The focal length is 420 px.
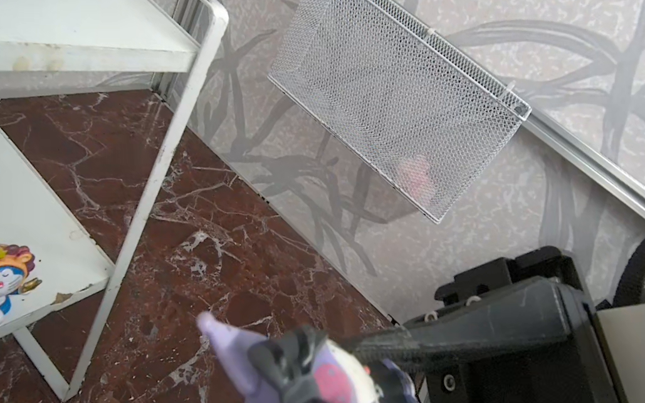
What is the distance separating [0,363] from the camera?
0.377 m

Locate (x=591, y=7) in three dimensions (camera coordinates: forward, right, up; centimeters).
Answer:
(55.7, 35.4, 23.9)

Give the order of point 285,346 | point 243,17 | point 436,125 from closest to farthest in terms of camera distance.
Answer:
point 285,346 → point 436,125 → point 243,17

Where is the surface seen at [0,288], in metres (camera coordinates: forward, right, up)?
(0.229, -0.176, -0.044)

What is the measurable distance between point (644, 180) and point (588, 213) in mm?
78

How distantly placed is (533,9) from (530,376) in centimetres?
57.4

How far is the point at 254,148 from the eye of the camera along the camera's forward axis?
84.9cm

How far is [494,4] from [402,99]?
179mm

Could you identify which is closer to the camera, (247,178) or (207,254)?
(207,254)

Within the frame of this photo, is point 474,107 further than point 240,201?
No

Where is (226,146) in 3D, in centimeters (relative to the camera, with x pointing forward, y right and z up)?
(87.9, -20.0, 10.8)

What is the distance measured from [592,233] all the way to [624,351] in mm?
563

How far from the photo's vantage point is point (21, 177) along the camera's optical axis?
0.322 meters

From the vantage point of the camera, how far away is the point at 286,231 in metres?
0.743

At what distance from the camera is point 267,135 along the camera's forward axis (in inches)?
32.56

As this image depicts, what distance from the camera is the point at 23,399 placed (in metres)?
0.367

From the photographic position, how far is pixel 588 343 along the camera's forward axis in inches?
5.66

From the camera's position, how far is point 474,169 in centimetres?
61.5

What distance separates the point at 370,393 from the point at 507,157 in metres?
0.621

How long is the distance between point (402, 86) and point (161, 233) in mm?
421

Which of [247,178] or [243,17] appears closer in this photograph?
[243,17]

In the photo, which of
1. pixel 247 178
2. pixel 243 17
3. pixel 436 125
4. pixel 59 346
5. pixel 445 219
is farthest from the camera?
pixel 247 178

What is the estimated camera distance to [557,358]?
14.6 cm
